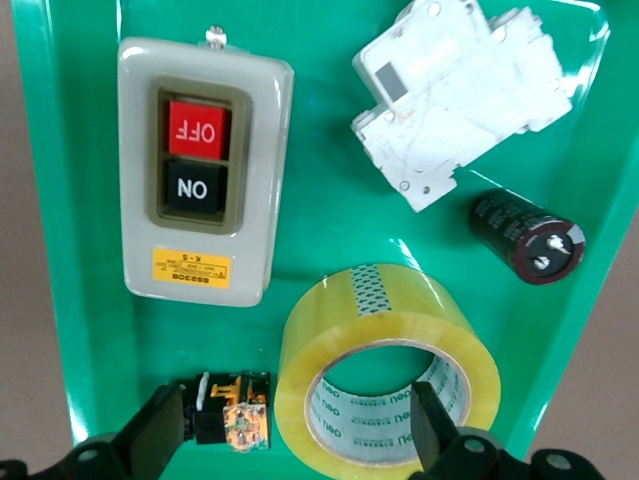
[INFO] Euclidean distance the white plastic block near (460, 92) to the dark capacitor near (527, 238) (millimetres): 64
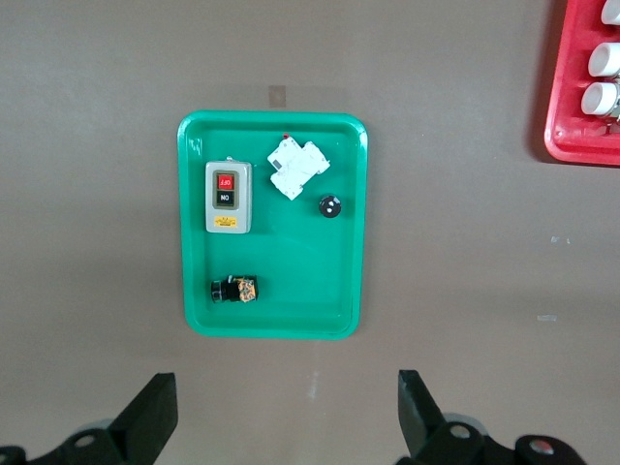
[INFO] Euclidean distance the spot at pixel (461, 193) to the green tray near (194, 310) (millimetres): 437
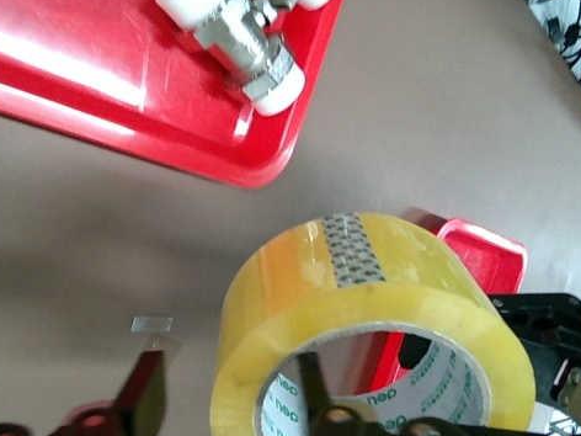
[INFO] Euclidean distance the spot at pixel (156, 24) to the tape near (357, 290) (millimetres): 219
